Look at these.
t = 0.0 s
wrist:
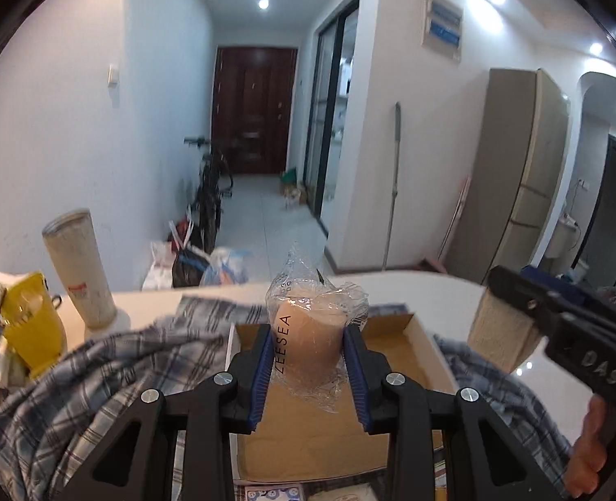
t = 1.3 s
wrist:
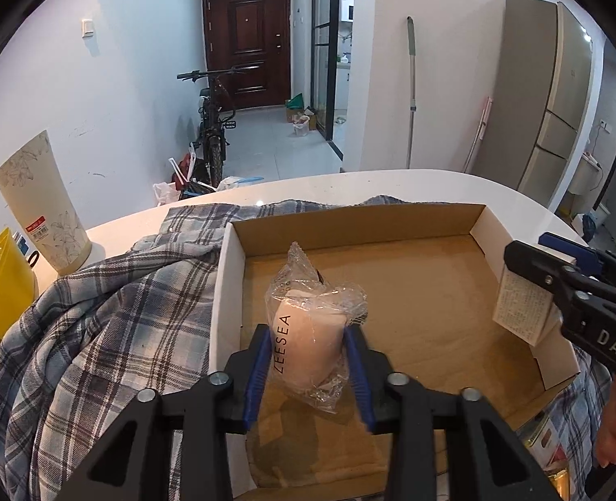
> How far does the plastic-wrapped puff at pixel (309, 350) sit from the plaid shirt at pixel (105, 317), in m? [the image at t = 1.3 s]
0.17 m
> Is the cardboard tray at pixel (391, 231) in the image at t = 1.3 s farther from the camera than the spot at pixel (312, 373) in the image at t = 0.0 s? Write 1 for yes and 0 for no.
1
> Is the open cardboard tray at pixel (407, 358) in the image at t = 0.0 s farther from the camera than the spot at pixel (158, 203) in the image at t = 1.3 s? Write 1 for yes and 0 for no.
0
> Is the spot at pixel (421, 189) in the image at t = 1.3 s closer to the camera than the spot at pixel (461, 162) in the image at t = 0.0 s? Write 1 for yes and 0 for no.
1
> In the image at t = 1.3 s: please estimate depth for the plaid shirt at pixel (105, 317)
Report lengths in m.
0.14 m
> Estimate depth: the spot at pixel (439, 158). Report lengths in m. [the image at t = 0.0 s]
1.41 m
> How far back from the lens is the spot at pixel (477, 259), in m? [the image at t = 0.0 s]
1.51 m
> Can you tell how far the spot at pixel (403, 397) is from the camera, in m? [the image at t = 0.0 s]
0.06 m
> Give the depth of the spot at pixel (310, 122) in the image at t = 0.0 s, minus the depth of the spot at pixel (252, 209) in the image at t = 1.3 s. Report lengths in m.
2.41 m
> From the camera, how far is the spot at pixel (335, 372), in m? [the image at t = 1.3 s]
0.11 m
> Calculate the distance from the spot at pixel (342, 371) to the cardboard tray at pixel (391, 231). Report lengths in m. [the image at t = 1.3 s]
0.13 m
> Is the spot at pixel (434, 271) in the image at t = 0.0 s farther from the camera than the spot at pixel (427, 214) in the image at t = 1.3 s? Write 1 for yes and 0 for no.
1
